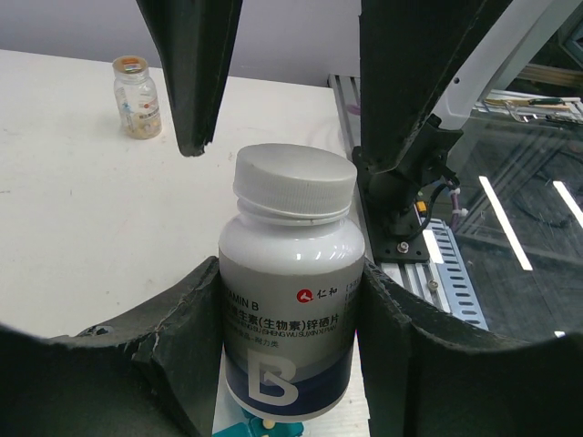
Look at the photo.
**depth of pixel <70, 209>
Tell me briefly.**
The z-distance from the camera to pixel <70, 209> is 39.5 cm.

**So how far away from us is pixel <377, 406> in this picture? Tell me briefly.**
From the lens, pixel <377, 406> is about 10.3 cm away.

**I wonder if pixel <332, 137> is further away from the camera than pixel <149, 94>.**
yes

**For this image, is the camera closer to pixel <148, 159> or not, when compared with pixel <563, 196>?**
yes

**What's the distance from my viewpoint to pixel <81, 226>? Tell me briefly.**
The distance between the lens and pixel <81, 226> is 38.5 cm.

